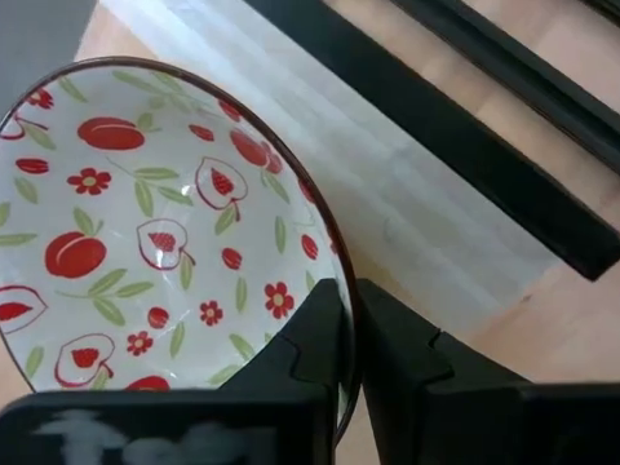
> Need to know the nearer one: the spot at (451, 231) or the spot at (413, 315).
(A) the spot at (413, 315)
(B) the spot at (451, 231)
A
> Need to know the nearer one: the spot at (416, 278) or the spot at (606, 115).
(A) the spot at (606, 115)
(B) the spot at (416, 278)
B
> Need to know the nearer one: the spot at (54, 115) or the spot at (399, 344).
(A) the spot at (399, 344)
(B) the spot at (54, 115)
A
